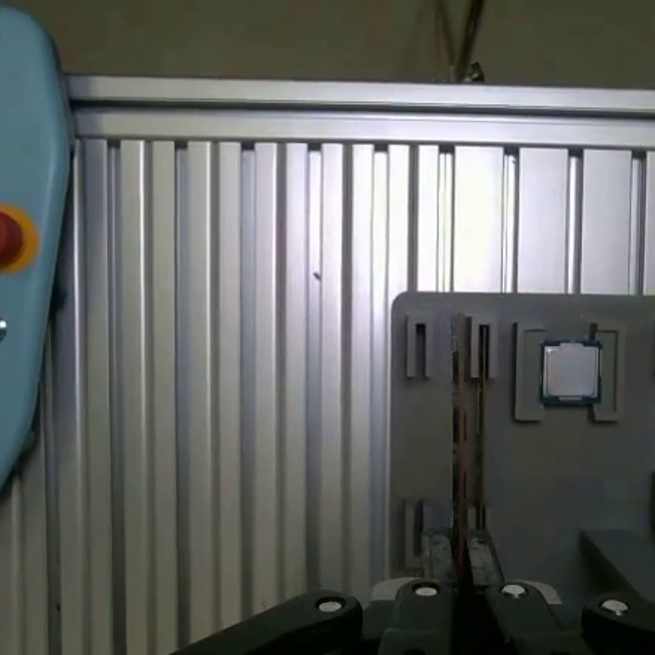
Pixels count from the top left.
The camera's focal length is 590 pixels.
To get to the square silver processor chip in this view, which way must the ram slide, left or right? right
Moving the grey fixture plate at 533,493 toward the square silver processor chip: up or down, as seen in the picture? up
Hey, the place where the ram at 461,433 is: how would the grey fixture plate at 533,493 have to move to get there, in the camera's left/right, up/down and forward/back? 4.4 cm to the left / 3.7 cm up / 0.5 cm back
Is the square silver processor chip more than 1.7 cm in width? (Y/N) Y
